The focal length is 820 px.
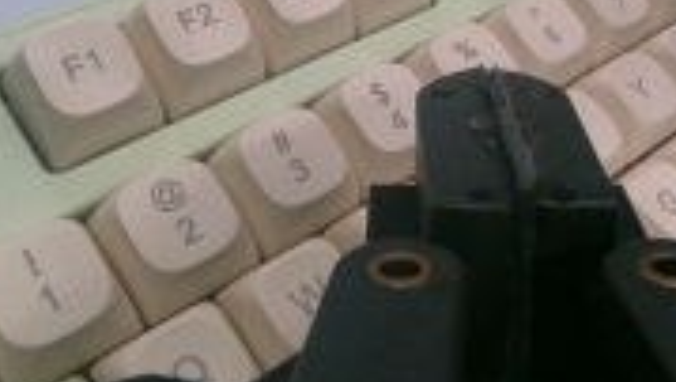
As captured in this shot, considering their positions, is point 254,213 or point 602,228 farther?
point 254,213

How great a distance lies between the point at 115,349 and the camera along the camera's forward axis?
0.110m

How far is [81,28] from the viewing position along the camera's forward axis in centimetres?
12.1

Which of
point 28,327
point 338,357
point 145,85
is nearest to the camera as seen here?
point 338,357

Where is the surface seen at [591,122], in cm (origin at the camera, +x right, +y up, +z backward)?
(4.4, 1.2, -14.0)

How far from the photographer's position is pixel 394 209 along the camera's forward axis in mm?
89

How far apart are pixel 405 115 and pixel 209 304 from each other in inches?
1.67

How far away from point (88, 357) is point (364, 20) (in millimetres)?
72

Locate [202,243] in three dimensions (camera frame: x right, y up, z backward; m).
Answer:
(-0.018, -0.007, -0.113)

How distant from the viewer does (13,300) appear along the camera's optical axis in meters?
0.103

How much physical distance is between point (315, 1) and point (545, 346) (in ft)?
0.255

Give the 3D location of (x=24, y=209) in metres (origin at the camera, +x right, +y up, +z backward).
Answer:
(-0.043, -0.002, -0.117)

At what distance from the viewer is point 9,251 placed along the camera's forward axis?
106 mm

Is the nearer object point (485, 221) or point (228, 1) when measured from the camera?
point (485, 221)

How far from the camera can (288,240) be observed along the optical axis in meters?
0.121

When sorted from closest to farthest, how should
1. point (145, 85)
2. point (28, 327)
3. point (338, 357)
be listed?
point (338, 357) → point (28, 327) → point (145, 85)

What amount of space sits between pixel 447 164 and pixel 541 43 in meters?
0.073

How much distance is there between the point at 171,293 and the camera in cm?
11.2

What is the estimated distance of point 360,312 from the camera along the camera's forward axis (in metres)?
0.066

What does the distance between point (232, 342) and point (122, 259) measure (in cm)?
1.8

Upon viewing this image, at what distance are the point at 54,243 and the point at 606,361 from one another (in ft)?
0.229

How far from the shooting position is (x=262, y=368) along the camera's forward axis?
0.111 metres

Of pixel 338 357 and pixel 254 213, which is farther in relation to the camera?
pixel 254 213
